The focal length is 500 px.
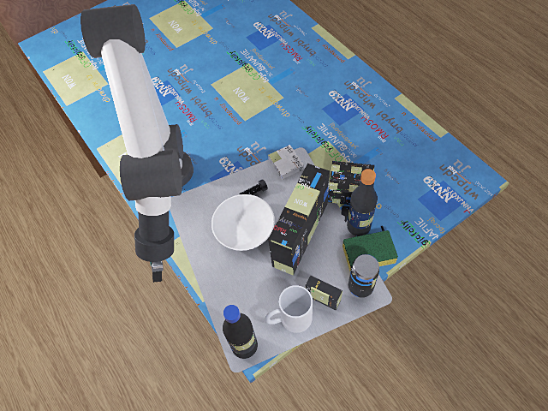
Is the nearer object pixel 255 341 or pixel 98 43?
pixel 98 43

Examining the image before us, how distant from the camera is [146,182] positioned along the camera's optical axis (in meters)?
0.909

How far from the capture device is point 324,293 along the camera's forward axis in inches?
44.01

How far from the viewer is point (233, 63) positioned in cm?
158.5

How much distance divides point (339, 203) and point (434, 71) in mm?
1611

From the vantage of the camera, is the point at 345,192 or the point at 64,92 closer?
the point at 345,192

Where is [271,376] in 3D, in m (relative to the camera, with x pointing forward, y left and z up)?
(1.885, 0.008, -0.638)

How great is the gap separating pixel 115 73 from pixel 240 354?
24.59 inches

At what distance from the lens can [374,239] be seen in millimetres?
1212

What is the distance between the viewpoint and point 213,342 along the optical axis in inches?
77.24

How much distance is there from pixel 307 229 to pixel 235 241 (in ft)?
0.659

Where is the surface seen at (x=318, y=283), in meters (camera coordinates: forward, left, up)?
(1.130, -0.099, -0.175)

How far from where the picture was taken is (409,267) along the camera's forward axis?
207.2 cm

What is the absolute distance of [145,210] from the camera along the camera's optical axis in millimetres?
954

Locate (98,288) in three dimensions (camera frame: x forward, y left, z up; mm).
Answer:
(2103, 729, -344)

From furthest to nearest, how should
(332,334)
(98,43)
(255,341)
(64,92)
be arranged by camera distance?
(332,334)
(64,92)
(255,341)
(98,43)

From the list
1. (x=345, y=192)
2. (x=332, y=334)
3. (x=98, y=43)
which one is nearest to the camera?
(x=98, y=43)

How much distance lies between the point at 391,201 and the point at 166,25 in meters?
0.973

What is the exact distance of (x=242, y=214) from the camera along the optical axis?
1.303 m

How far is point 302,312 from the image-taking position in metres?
1.163

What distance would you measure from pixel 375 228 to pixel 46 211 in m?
1.659

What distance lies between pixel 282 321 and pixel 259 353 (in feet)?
0.283
